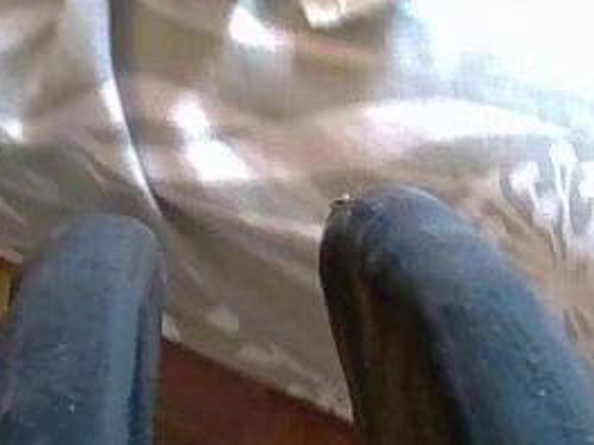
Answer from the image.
(1) What is the direct line distance between the surface at <145, 329> and the surface at <514, 34>?
A) 156 mm
B) 237 mm
Solution: B) 237 mm
(2) What's the distance to the surface at <529, 421> from the camera position?
A) 61 mm
B) 114 mm
Solution: A) 61 mm
(3) In terms of depth, which comes first from the camera: the surface at <536, 362> or the surface at <514, 34>?
A) the surface at <536, 362>
B) the surface at <514, 34>
Solution: A) the surface at <536, 362>
(4) Can you tell how far the surface at <151, 153> is from the camera?
A) 1487 mm
B) 311 mm
C) 142 mm
D) 680 mm
Solution: B) 311 mm
(5) So how far is the surface at <133, 57> from the surface at <529, 421>?
A) 1069 mm
B) 259 mm
C) 526 mm
D) 2170 mm
Solution: B) 259 mm
(6) Which is closer to the camera if you compare the surface at <145, 329> and the surface at <133, 57>?
A) the surface at <145, 329>
B) the surface at <133, 57>
Solution: A) the surface at <145, 329>
(7) Camera distance of the surface at <349, 156>?
A) 425 mm
B) 298 mm
C) 146 mm
D) 209 mm
Solution: B) 298 mm
